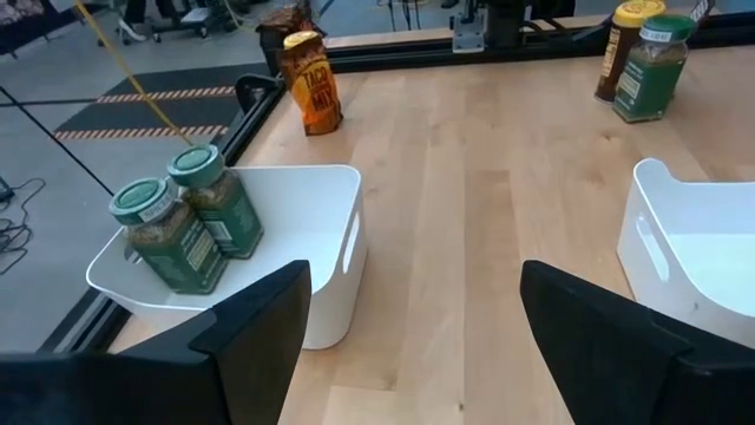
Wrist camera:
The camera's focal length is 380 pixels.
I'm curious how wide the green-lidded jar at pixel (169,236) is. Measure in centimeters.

5.3 cm

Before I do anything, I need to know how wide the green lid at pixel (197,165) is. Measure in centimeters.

4.2 cm

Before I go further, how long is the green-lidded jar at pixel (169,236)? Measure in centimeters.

11.2 cm

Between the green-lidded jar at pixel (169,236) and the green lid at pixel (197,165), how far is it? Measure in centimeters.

6.1 cm

